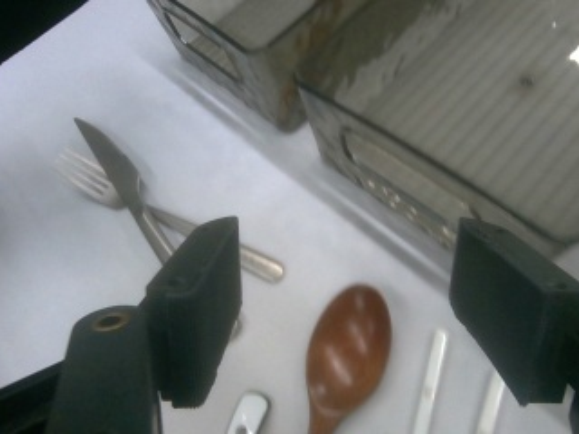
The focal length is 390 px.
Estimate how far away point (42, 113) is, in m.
0.350
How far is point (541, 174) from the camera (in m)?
0.234
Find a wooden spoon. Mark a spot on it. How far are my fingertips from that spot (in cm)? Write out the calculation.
Where the fingertips would meet: at (341, 240), depth ~ 11.2 cm
Wooden spoon: at (344, 355), depth ~ 19.9 cm
Ahead = object depth - fingertip depth = 19.9 - 11.2 = 8.7 cm
Right of the fingertips ~ 0.8 cm
Down from the fingertips ~ 6.4 cm
Straight-line distance = sqrt(ahead**2 + right**2 + down**2) = sqrt(8.7**2 + 0.8**2 + 6.4**2) = 10.8 cm
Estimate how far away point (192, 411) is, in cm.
21.7
